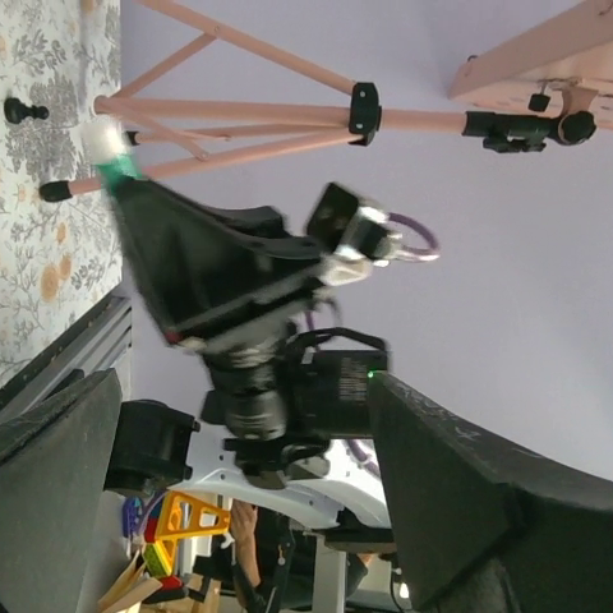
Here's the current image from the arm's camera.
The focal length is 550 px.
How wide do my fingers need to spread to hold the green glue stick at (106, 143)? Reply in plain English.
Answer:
The breadth of the green glue stick at (106, 143) is about 18 millimeters.
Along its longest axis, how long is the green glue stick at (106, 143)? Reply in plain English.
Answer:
The object referred to as the green glue stick at (106, 143) is roughly 30 millimeters long.
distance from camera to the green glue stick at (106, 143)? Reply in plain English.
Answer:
The green glue stick at (106, 143) lies at roughly 245 millimeters from the camera.
